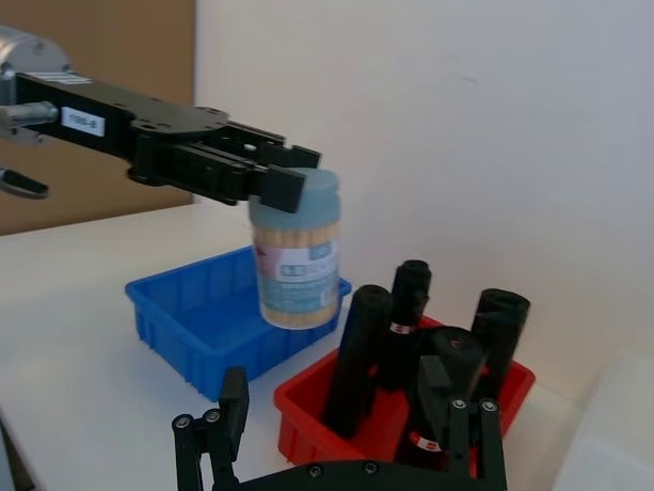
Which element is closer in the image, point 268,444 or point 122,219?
point 268,444

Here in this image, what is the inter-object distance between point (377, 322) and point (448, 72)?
356 mm

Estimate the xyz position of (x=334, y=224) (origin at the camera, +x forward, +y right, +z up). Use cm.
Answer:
(21.9, 0.4, 1.1)

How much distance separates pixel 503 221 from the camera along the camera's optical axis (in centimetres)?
53.4

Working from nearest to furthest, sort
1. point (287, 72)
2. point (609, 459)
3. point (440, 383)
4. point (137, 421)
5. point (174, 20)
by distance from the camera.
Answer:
point (440, 383)
point (137, 421)
point (609, 459)
point (287, 72)
point (174, 20)

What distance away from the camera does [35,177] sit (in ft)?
2.35

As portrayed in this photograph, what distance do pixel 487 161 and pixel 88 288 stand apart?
57.6 centimetres

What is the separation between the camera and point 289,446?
378mm

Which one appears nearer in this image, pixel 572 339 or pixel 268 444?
pixel 268 444

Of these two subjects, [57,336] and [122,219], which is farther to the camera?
[122,219]

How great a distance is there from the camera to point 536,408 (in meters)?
0.51

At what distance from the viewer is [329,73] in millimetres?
655

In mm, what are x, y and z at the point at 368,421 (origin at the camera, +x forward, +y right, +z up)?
(451, 45, -189)

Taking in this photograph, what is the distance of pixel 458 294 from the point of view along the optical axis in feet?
1.97

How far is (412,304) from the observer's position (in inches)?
17.39

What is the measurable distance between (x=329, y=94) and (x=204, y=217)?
1.289ft

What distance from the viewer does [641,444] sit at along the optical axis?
44.0 centimetres

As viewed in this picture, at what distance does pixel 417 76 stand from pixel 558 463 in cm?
49.1

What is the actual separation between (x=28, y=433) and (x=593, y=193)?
626 millimetres

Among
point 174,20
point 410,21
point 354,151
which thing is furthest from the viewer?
point 174,20

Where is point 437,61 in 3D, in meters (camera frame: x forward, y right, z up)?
(0.543, 0.144, 0.239)

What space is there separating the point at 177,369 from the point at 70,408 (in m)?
0.11

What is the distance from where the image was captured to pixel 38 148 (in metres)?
0.70
